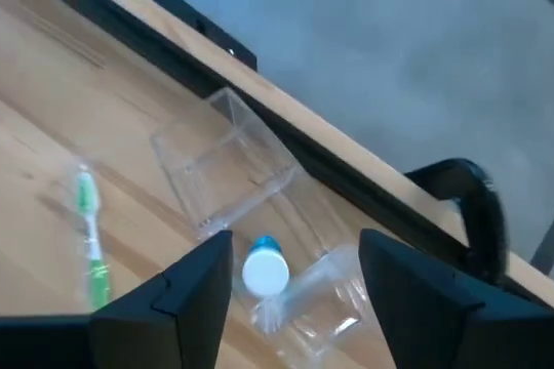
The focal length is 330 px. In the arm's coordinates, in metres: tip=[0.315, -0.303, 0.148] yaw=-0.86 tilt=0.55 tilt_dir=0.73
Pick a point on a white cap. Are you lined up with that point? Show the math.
White cap: pixel (266, 271)
Going straight down, the gripper lands at: (285, 245)
Offset right in the picture ≈ -0.013 m
Offset up in the picture ≈ -0.013 m
Picture right, in the arm's axes = (cos(yaw), sin(yaw)) = (cos(-0.86), sin(-0.86)) = (0.652, -0.758)
Picture up, in the arm's axes = (-sin(yaw), cos(yaw)) = (0.758, 0.652)
Move = offset right × picture right + offset up × picture up = -0.013 × (0.652, -0.758) + (-0.013) × (0.758, 0.652) = (-0.018, 0.001) m
Goal = tip + move = (0.315, -0.303) + (-0.018, 0.001) = (0.297, -0.302) m
Distance to move = √((-0.018)² + 0.001²) = 0.018 m
Lined up (within 0.02 m)? 0.018 < 0.02, so yes
